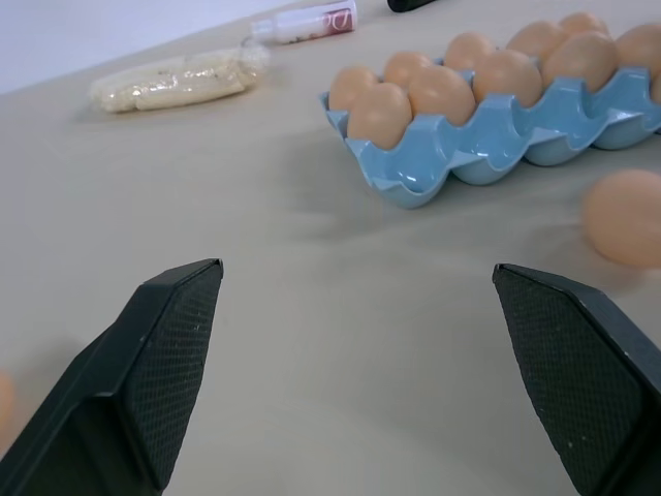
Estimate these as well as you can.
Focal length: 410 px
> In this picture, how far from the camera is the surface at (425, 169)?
23.6 centimeters or so.
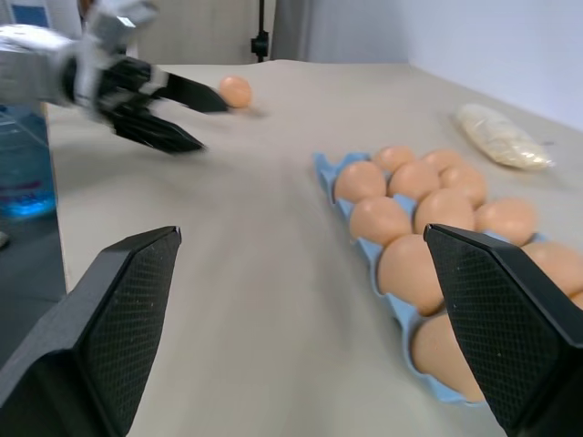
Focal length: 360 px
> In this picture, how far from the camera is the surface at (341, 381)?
19.4 centimeters or so.
